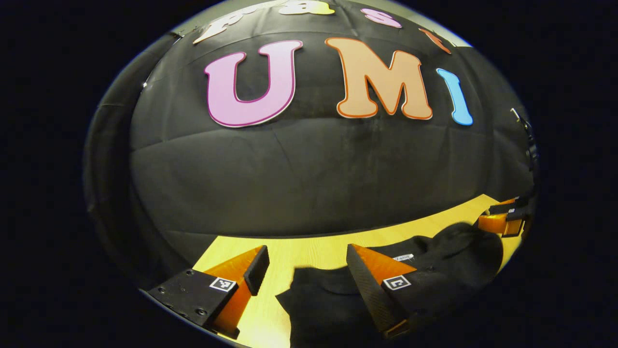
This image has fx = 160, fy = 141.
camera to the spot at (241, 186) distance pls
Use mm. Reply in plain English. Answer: Looks like 364 millimetres.
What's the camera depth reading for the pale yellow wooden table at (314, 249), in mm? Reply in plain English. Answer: Depth: 327 millimetres.
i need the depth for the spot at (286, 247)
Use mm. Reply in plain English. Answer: Roughly 337 millimetres.
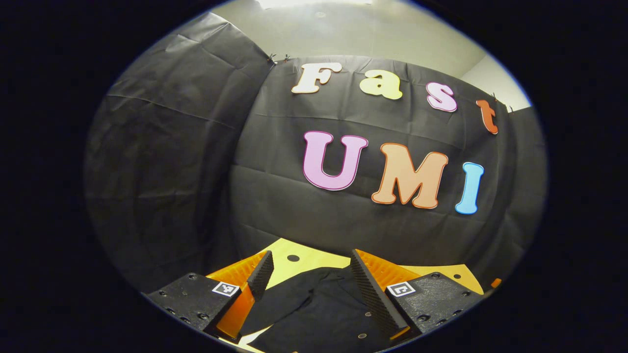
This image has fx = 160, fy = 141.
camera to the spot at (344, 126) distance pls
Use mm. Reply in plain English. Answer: Looks like 697 millimetres.
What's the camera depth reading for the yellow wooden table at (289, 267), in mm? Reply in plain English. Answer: Depth: 491 millimetres.
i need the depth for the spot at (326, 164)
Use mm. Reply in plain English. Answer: Roughly 727 millimetres.
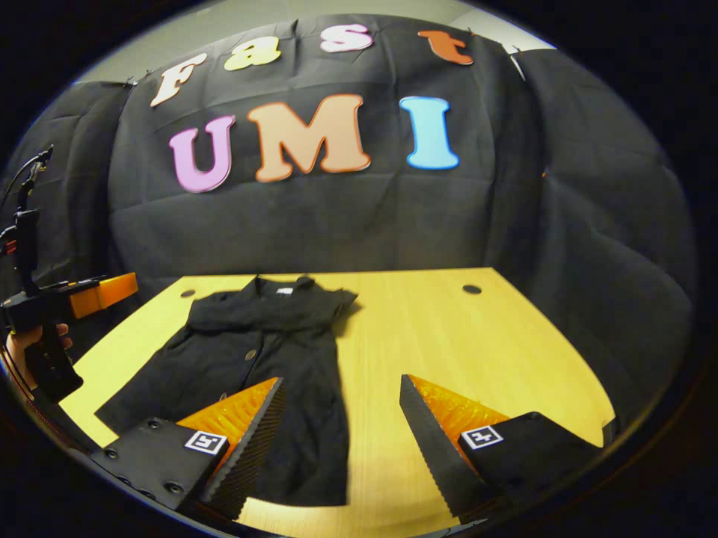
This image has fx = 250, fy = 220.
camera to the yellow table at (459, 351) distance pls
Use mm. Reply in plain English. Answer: Looks like 379 millimetres.
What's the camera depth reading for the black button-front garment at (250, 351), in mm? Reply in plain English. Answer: Depth: 356 millimetres.
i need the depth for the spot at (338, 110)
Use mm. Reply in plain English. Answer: Roughly 620 millimetres.
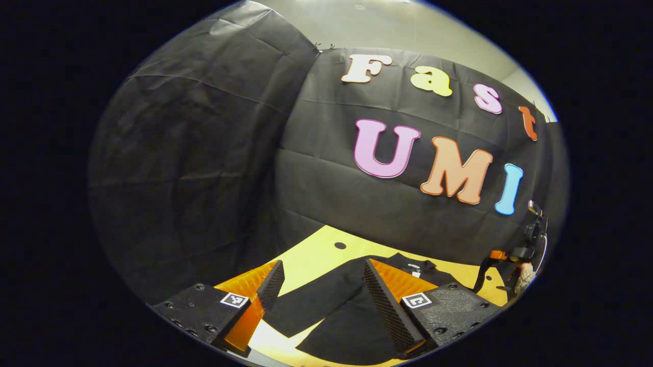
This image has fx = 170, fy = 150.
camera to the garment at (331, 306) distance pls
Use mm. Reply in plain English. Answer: Looks like 300 millimetres.
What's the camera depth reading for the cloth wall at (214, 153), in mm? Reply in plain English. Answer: Depth: 490 millimetres.
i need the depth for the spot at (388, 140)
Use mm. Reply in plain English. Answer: Roughly 696 millimetres.
